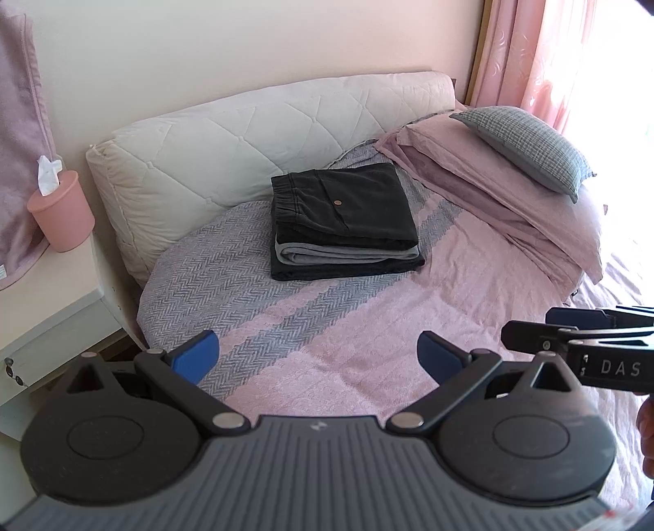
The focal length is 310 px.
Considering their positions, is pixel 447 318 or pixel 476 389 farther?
pixel 447 318

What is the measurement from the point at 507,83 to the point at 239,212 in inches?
68.55

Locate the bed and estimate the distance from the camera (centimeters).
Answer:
(368,346), 51.9 centimeters

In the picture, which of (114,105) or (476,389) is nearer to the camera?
(476,389)

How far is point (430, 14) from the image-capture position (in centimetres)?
99.1

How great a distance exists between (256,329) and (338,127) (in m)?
0.622

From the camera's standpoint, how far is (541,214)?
643 mm

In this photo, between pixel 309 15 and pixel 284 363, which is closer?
pixel 284 363

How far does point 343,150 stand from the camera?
885 millimetres

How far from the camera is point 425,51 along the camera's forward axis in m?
1.126

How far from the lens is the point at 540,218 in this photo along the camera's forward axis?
2.111ft

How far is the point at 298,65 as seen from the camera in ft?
2.616

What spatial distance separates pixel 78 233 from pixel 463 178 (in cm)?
98.4

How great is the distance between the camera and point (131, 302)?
2.478 ft

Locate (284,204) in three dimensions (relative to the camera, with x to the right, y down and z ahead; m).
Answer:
(-0.068, -0.115, 0.610)

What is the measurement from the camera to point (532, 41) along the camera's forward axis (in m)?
1.050

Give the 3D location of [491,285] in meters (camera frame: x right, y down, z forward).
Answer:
(0.407, 0.057, 0.637)

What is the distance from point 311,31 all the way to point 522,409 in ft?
3.320
